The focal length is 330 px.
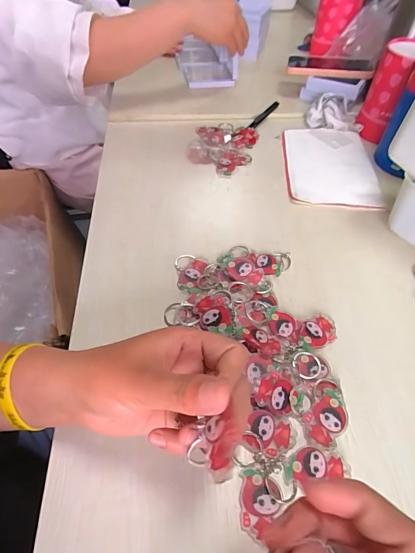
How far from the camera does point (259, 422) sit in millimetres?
261

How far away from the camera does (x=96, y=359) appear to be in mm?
212

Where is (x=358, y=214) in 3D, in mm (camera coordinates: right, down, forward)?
(200, -82, 438)

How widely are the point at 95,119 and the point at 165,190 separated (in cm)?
42.7

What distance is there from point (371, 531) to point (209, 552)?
132mm

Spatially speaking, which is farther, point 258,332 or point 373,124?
point 373,124

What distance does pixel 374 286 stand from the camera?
0.361 metres

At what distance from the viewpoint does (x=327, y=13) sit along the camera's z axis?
730 mm

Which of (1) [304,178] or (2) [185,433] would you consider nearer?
(2) [185,433]

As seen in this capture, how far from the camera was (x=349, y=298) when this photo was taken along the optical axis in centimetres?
34.9

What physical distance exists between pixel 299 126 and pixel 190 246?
333 mm

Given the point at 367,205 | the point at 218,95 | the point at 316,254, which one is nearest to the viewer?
the point at 316,254

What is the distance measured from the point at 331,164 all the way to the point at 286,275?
0.227 metres

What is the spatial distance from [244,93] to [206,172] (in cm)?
26.8

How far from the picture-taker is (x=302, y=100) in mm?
633

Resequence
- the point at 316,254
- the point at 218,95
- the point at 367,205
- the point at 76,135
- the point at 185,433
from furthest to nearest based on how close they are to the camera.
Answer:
1. the point at 76,135
2. the point at 218,95
3. the point at 367,205
4. the point at 316,254
5. the point at 185,433

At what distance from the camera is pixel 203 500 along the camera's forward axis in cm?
23.5

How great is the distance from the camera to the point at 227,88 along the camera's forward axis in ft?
2.115

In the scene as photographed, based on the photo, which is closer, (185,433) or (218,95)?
(185,433)

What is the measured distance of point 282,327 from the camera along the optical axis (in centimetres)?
31.7

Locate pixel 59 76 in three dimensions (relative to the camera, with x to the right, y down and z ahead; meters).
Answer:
(-0.216, -0.291, 0.484)

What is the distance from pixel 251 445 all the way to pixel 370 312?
18.4cm

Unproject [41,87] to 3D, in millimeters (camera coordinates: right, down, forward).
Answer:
(-264, -301, 528)
